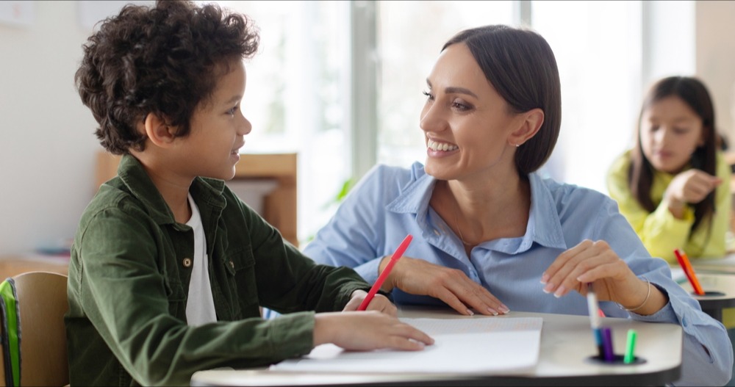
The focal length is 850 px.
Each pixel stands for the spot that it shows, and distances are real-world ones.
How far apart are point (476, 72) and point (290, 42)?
2.60 meters

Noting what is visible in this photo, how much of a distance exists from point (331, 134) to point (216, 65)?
287cm

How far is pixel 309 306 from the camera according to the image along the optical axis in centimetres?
161

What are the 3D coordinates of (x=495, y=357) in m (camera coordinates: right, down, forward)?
(0.17, 0.21, 1.10)

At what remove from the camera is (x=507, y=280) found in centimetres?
168

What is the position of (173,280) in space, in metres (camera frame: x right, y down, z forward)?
(-0.30, 0.13, 1.31)

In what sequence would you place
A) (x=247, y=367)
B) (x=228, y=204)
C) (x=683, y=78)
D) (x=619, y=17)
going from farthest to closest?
(x=619, y=17) → (x=683, y=78) → (x=228, y=204) → (x=247, y=367)

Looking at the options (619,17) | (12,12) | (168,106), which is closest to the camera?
(168,106)

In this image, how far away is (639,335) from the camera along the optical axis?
1.30 meters

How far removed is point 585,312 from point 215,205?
75 cm

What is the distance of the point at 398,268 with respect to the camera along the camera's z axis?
164 cm

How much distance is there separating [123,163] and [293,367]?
0.49m

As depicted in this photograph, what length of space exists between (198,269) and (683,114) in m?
2.48

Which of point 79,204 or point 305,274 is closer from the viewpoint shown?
point 305,274

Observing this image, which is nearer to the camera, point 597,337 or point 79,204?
point 597,337

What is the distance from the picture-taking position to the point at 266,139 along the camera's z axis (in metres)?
4.21

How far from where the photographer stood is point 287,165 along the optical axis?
320 cm

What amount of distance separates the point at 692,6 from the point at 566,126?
3.22 ft

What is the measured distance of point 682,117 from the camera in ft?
10.9

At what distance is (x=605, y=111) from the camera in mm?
5223

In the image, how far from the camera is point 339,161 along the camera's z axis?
14.0ft

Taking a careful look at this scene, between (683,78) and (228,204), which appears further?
(683,78)

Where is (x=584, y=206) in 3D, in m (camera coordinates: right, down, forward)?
(0.44, 0.03, 1.72)
